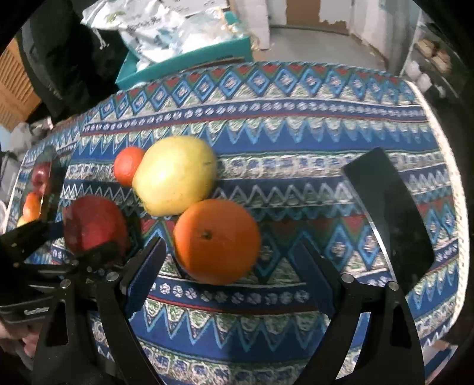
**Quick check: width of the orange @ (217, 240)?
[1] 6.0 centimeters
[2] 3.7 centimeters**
1

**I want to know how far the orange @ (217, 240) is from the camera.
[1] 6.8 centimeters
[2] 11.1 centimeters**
2

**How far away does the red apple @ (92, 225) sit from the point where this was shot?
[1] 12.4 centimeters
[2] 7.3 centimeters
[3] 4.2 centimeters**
1

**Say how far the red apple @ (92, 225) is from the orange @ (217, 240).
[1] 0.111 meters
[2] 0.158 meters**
1

